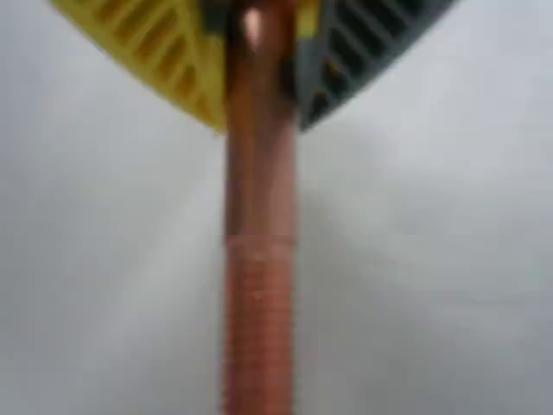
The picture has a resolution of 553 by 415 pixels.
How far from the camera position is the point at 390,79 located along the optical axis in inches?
5.36

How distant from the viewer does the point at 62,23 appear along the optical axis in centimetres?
14.4

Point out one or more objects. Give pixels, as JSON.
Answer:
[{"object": "bolt", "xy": [257, 286]}]
